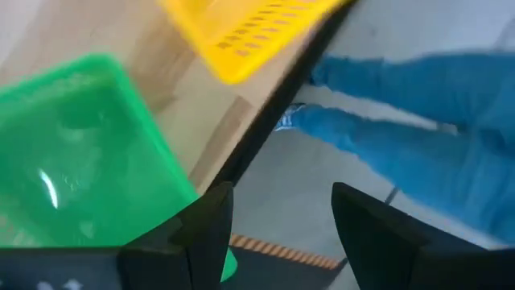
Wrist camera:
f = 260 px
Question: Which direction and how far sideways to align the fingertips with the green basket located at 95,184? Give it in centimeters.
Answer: left: 13.1 centimeters

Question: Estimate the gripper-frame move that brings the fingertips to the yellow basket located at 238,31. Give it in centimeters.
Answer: left: 2.5 centimeters, up: 7.0 centimeters and forward: 10.0 centimeters

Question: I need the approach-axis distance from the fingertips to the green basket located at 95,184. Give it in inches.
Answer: approx. 2.8 inches

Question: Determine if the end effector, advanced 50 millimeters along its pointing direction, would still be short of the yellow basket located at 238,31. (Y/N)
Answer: Y

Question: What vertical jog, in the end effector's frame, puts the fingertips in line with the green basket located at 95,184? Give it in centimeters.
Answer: down: 3.5 centimeters

